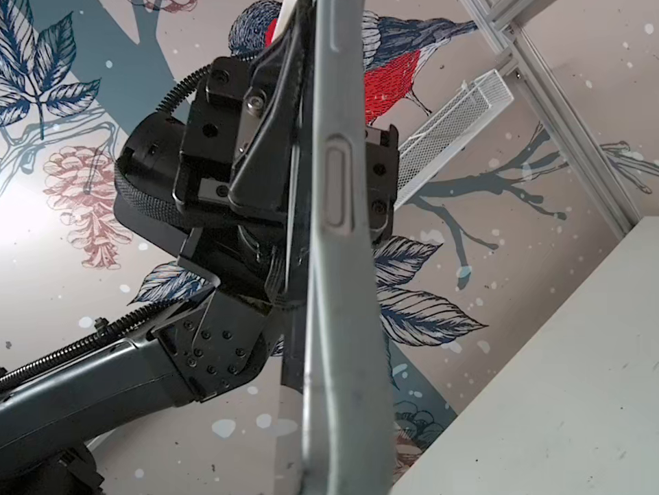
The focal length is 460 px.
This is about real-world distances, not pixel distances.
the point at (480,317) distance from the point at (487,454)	0.25 m
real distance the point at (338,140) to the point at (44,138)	0.75 m
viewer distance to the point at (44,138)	0.73 m
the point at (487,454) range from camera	0.60 m
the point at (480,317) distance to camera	0.79 m
